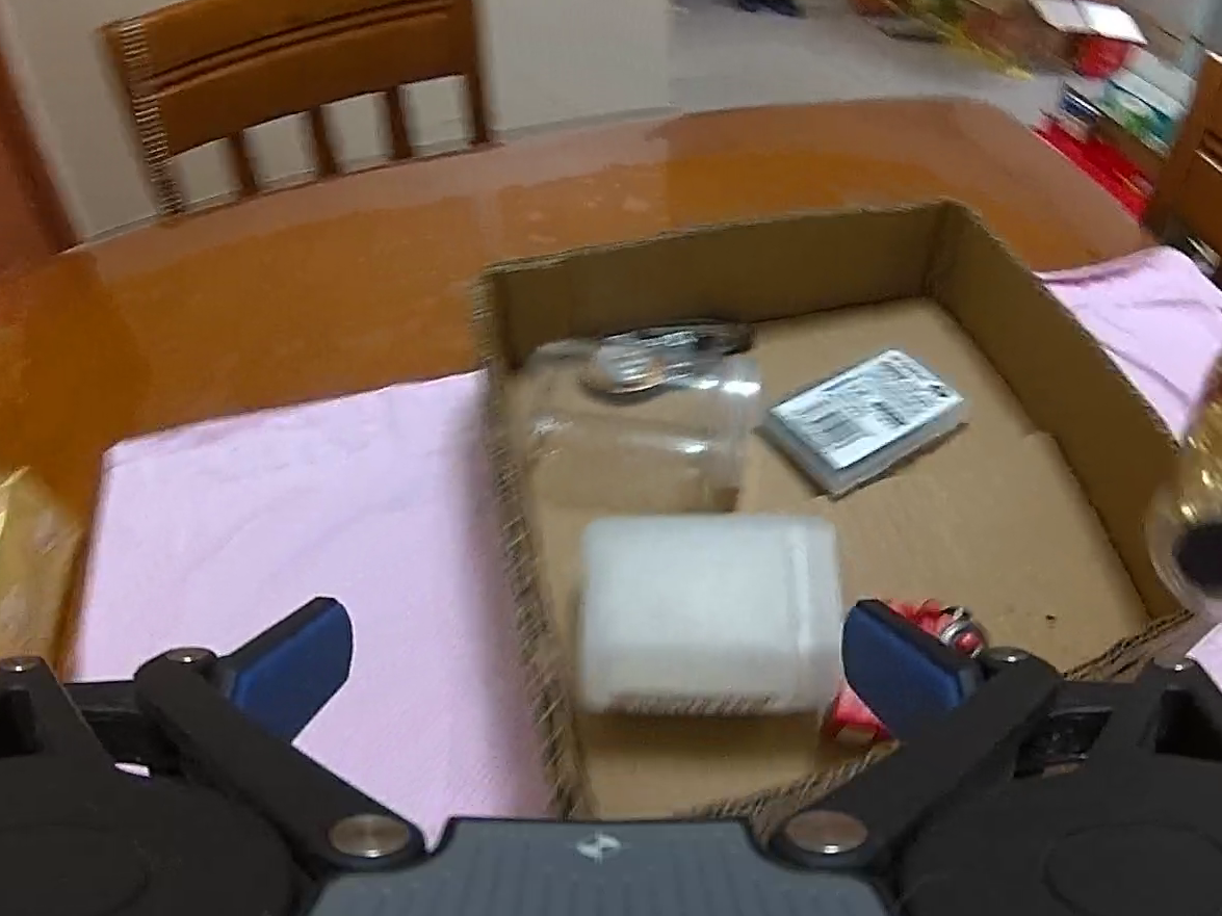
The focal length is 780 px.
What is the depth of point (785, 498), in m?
0.312
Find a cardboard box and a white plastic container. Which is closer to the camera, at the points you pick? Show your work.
Cardboard box: at (1096, 370), depth ≈ 28.0 cm
White plastic container: at (710, 609), depth ≈ 23.2 cm
Compare the depths: 23.2 < 28.0
Closer to the camera: white plastic container
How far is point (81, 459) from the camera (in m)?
0.363
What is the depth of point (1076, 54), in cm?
255.1
